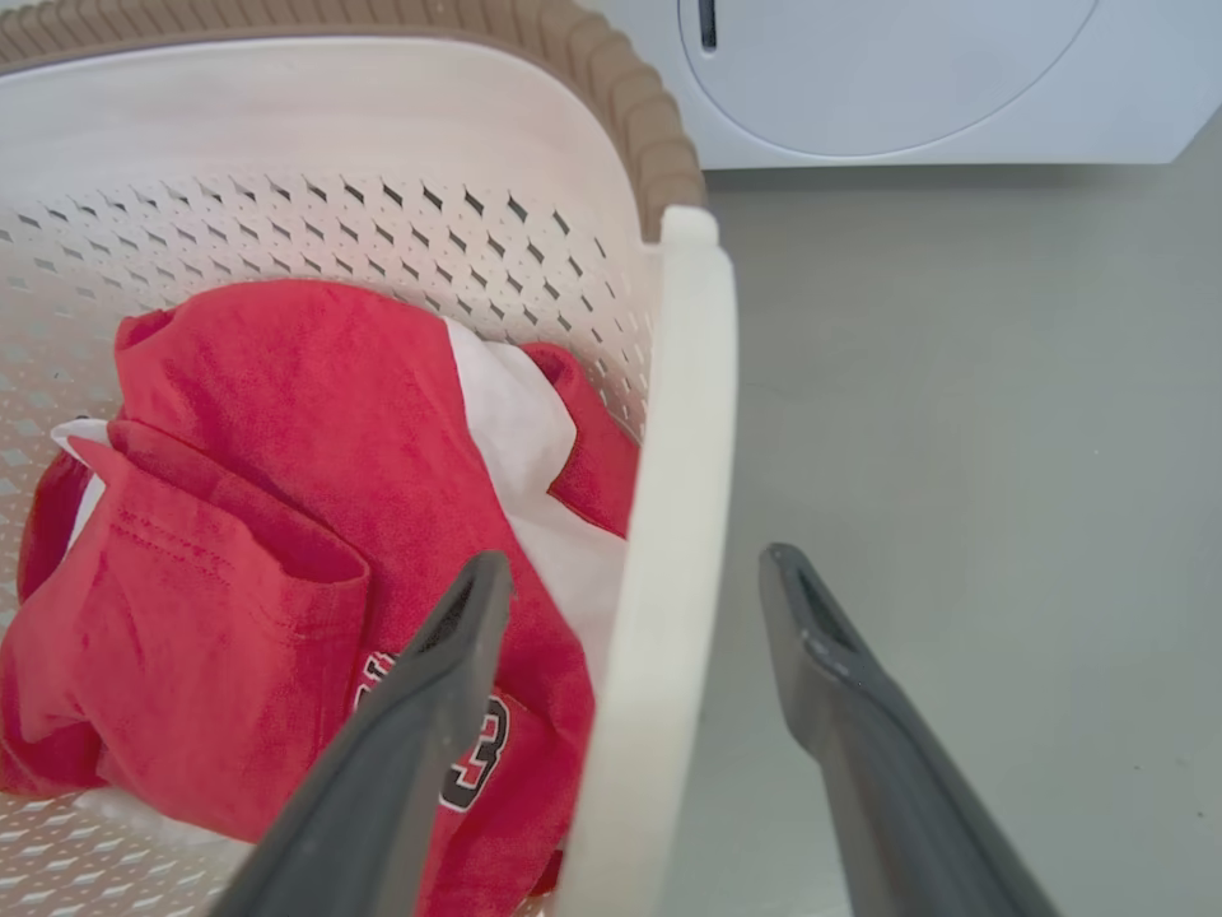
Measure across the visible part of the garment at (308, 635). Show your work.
Real span ≈ 16.3 cm
Opposite edges: (248, 840), (406, 306)
Apparent span = √((406 − 248)² + (840 − 306)²) = 557 px
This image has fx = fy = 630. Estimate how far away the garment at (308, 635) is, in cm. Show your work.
Depth = focal length × real span ÷ apparent span = 630 × 16.3 ÷ 557 = 18.4 cm
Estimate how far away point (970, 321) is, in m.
0.236
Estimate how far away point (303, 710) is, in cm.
17.6
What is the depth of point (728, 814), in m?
0.203
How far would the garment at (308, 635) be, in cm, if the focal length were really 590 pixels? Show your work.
Depth = focal length × real span ÷ apparent span = 590 × 16.3 ÷ 557 = 17.3 cm
